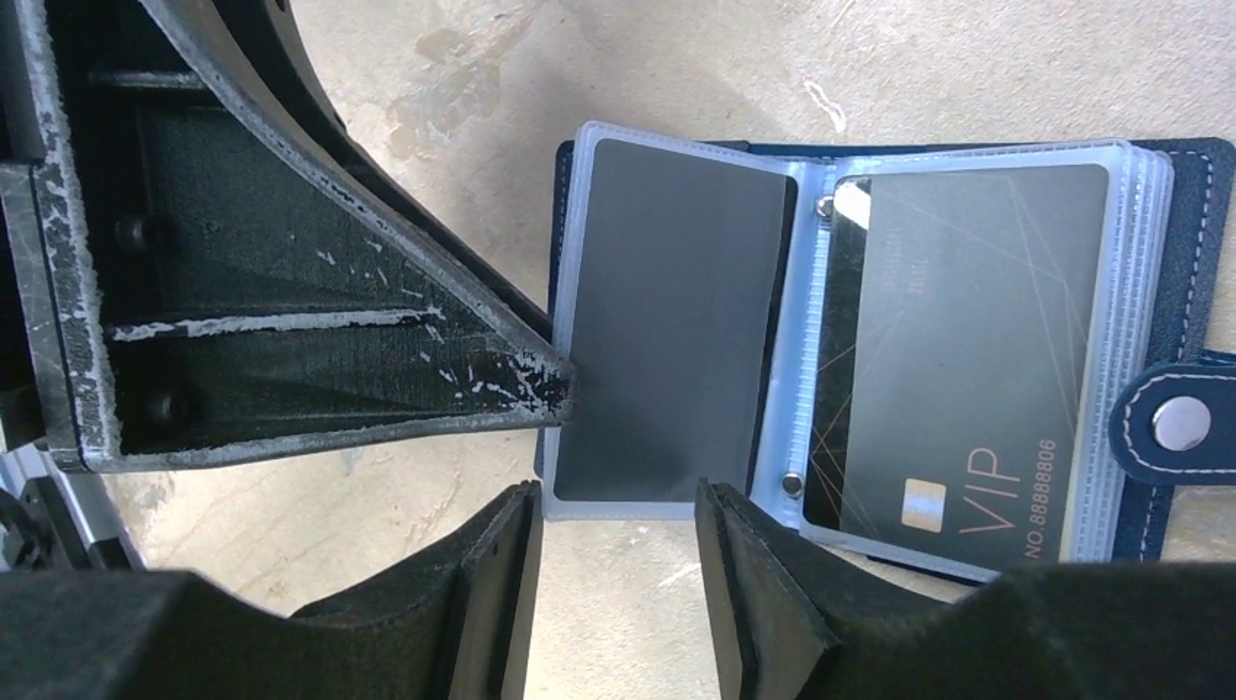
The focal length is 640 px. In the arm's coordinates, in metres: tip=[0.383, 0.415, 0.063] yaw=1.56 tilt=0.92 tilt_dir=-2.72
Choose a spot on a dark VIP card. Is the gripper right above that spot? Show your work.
Dark VIP card: pixel (967, 247)
Spot straight below the gripper: (636, 465)
Gap right in the image ~ 0.071 m
Gap up in the image ~ 0.051 m
Image right, in the arm's axes = (cos(yaw), sin(yaw)) = (cos(1.56), sin(1.56)) = (0.011, 1.000)
Image up, in the arm's axes = (-sin(yaw), cos(yaw)) = (-1.000, 0.011)
Move = gap right * image right + gap up * image up = 0.071 * (0.011, 1.000) + 0.051 * (-1.000, 0.011) = (-0.050, 0.072) m
Goal = tip + move = (0.383, 0.415) + (-0.050, 0.072) = (0.333, 0.487) m
Distance to move = sqrt((-0.050)**2 + 0.072**2) = 0.088 m
Lined up (within 0.02 m)? 0.088 >= 0.02, so no
